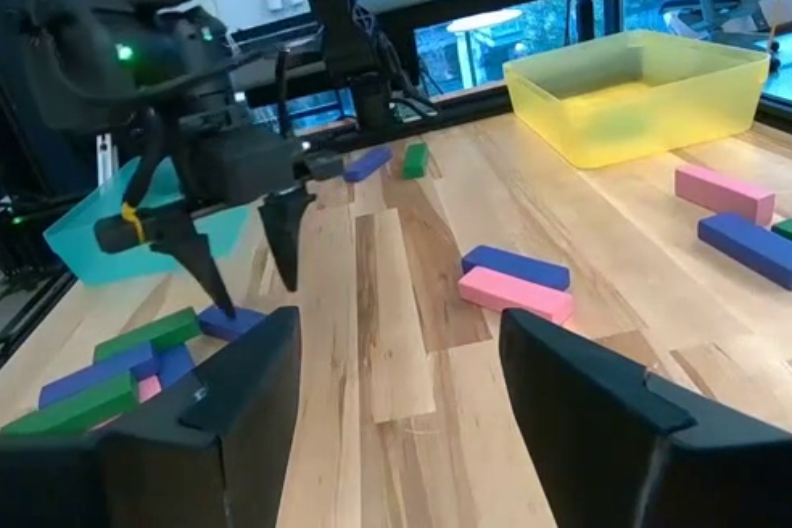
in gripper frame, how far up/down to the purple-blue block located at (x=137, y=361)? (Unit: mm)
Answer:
down: 145 millimeters
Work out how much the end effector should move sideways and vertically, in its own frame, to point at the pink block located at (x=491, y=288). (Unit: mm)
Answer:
right: 73 millimeters, then down: 99 millimeters
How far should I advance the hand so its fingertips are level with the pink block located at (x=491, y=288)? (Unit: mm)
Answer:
approximately 221 millimeters
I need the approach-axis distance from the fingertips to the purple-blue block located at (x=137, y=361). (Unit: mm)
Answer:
approximately 203 millimeters
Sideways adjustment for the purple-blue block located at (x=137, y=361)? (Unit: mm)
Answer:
left: 166 millimeters
